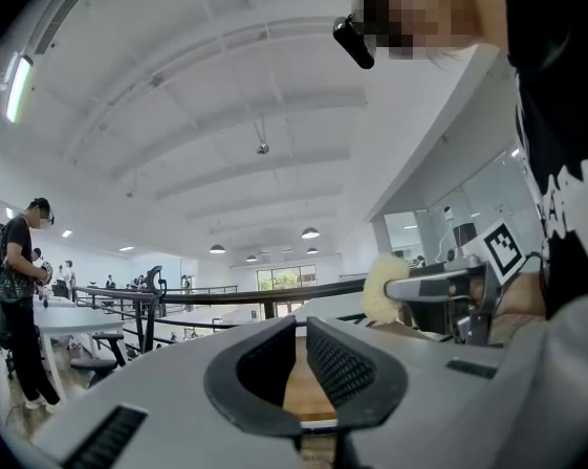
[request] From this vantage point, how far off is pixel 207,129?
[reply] roughly 91.8 in
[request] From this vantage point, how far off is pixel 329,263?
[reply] roughly 279.7 in
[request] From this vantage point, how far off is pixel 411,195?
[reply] roughly 129.8 in
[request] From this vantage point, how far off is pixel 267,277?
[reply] roughly 287.7 in
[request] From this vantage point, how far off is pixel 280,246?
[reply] roughly 281.8 in
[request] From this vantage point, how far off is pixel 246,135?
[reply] roughly 111.6 in
